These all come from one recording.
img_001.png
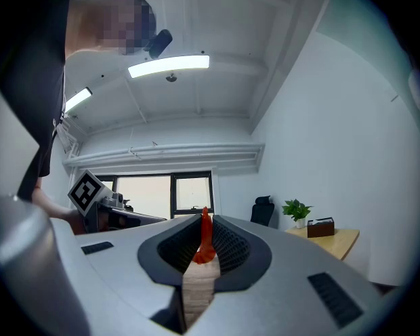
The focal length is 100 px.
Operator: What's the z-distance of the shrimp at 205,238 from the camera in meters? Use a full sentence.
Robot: In camera coordinates, the shrimp at 205,238 has a depth of 0.10 metres.
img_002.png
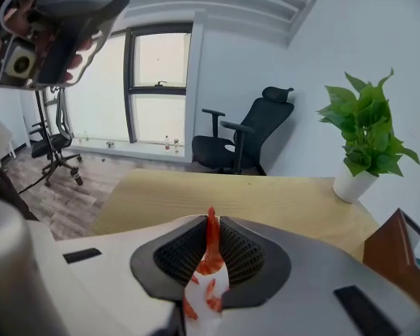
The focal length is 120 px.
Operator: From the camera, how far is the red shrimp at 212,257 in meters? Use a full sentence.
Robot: The scene depth at the red shrimp at 212,257 is 0.10 metres.
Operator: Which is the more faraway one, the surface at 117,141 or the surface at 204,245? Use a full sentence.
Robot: Of the surface at 117,141 and the surface at 204,245, the one sitting further away is the surface at 117,141.
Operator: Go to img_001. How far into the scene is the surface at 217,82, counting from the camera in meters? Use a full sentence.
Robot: The surface at 217,82 lies at roughly 1.83 metres from the camera.
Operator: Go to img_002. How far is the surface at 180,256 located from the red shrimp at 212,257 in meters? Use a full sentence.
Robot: The 3D distance between the surface at 180,256 and the red shrimp at 212,257 comes to 0.04 metres.
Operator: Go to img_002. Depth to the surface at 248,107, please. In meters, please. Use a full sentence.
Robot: Relative to the camera, the surface at 248,107 sits at a depth of 1.28 metres.
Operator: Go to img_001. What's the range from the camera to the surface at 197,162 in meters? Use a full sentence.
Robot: Relative to the camera, the surface at 197,162 sits at a depth of 2.25 metres.
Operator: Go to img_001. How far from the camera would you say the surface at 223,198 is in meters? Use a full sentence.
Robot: The distance between the lens and the surface at 223,198 is 2.04 metres.
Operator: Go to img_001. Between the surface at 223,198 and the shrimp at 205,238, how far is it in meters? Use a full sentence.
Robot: The shrimp at 205,238 and the surface at 223,198 sit about 2.04 metres from each other.
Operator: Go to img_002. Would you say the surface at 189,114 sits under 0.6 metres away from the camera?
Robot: No
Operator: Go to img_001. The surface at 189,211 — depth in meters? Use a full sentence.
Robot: The distance between the lens and the surface at 189,211 is 2.17 metres.
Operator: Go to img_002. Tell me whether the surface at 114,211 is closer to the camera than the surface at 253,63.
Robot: Yes
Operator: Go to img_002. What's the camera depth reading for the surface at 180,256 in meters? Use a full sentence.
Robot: Relative to the camera, the surface at 180,256 sits at a depth of 0.07 metres.
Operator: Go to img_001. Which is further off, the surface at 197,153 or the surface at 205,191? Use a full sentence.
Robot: For the surface at 197,153 versus the surface at 205,191, the deeper object is the surface at 205,191.
